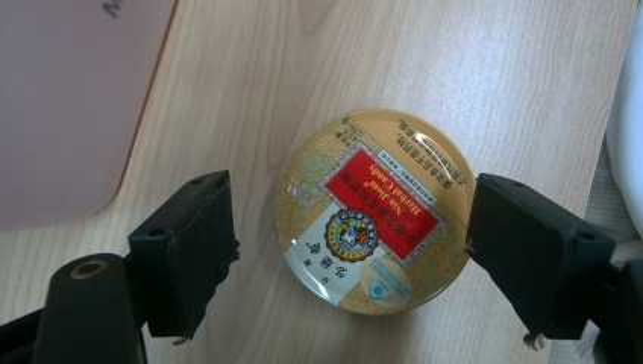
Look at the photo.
The round candy tin at (373, 199) is roughly 6 cm across.
The camera is separated from the round candy tin at (373, 199) by 11 cm.
